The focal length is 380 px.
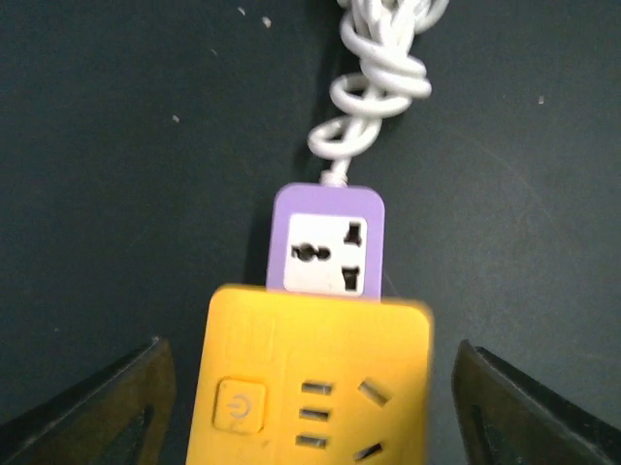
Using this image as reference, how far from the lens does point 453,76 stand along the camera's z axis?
0.695 ft

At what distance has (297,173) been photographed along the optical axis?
0.204 m

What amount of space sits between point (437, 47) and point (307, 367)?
0.650ft

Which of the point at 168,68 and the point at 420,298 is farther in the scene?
the point at 168,68

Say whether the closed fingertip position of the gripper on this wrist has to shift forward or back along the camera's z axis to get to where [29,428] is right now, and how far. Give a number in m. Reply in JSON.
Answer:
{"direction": "back", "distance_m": 0.037}

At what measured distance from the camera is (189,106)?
0.706 ft

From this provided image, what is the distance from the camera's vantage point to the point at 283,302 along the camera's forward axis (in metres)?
0.102

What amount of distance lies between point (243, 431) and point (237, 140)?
15.5 cm

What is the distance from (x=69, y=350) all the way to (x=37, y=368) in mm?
18

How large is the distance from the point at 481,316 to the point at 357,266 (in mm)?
72

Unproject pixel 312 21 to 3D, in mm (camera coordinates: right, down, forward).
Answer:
(1, -126, 223)

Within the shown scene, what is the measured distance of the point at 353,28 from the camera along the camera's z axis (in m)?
0.200

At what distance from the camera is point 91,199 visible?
0.676ft

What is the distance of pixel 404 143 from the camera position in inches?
8.06

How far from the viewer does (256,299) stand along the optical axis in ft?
0.338

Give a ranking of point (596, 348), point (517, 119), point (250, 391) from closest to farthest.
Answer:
point (250, 391) → point (596, 348) → point (517, 119)

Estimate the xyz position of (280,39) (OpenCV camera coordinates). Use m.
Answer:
(-0.018, -0.115, 0.222)

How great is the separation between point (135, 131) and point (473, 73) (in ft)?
0.635

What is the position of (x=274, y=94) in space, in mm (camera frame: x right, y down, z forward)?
(-21, -80, 214)

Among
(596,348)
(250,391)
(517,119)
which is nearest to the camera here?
(250,391)

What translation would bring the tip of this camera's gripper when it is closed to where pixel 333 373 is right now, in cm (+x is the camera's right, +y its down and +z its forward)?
(0.5, 0.2, 0.2)

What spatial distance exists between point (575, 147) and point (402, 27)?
0.112 m

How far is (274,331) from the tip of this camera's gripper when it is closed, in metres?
0.014

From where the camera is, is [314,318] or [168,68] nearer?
[314,318]

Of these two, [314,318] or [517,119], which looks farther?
[517,119]

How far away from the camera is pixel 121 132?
21.4 centimetres

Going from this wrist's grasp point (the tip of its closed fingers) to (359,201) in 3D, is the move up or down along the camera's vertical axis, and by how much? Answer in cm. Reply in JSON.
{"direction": "up", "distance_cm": 4.8}
